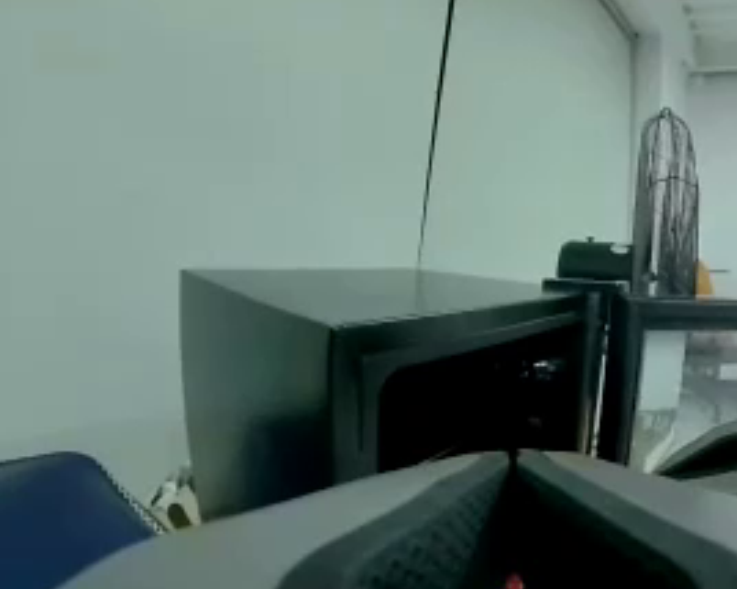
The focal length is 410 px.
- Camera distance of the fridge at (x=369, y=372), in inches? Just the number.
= 9.8
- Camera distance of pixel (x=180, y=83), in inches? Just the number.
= 29.9
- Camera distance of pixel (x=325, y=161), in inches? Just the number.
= 38.8
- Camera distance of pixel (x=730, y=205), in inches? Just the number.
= 92.4
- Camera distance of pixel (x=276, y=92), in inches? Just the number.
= 34.4
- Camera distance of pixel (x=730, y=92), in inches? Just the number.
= 88.3
